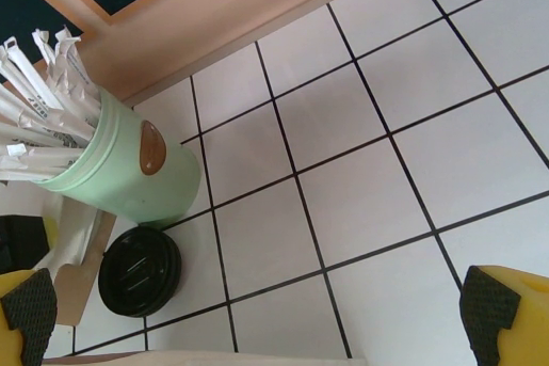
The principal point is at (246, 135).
Q: If the gripper's fingertips are the origin and the axes are the camera's (x right, y down, z forward), what are the black lid's coordinates in metres?
A: (-0.116, 0.112, 0.350)
